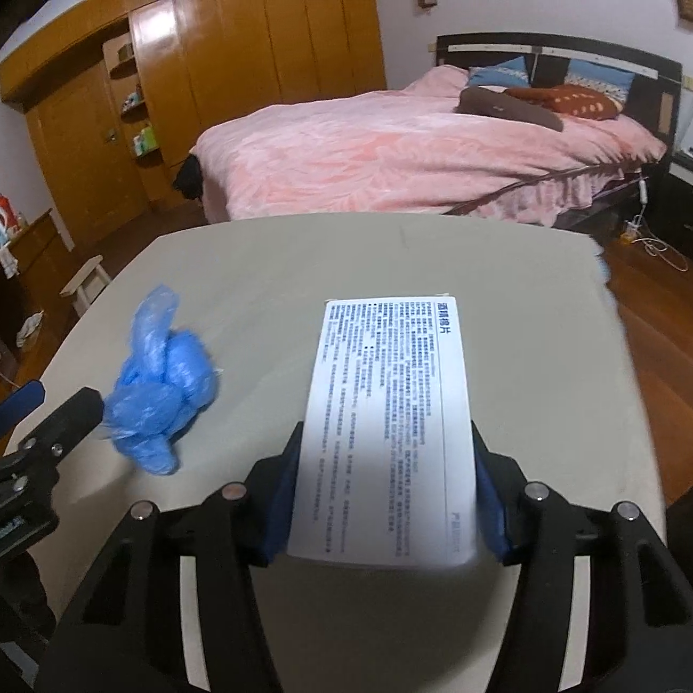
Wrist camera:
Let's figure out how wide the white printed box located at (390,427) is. About 5.3 centimetres
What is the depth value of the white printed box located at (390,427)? About 9.9 centimetres
